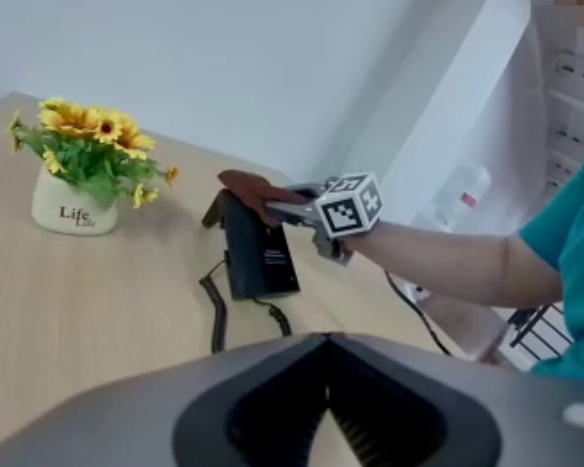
### From where the camera stands, is the surface at (376,11) or the phone at pixel (264,259) closer?
phone at pixel (264,259)

### What's the z-distance of the cloth at pixel (244,188) from the camera? Answer in cm. Leave out the unit.
46.9

### How far is it from the cloth at pixel (244,188) over to the surface at (394,216)? Answer in cm. Leave out the unit.
104.8

### What's the depth of the surface at (513,332) in this frame? Answer in cm. Leave out the unit.
252.7

### Report the depth value at the surface at (355,300). Answer in cm. Leave out the unit.
55.0

### Estimate depth: the surface at (511,179). Answer in cm. Leave out the unit.
271.9

